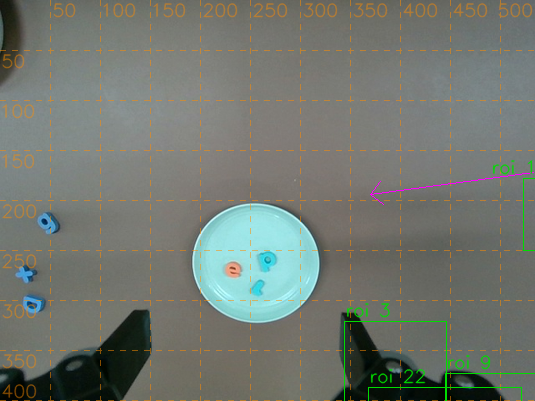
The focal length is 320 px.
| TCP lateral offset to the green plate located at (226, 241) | 56 millimetres to the left. |
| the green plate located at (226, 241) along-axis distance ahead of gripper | 355 millimetres. |
